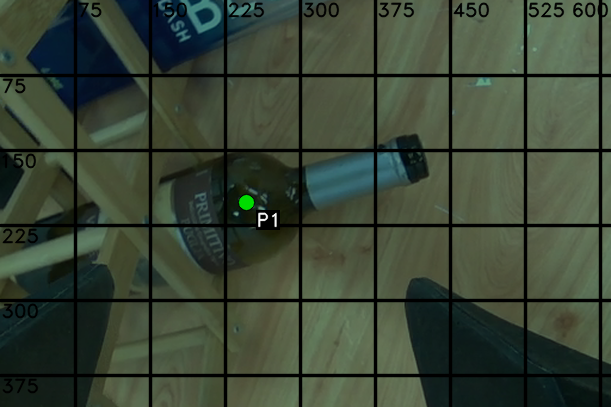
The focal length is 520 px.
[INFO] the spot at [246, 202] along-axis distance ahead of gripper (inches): 4.9
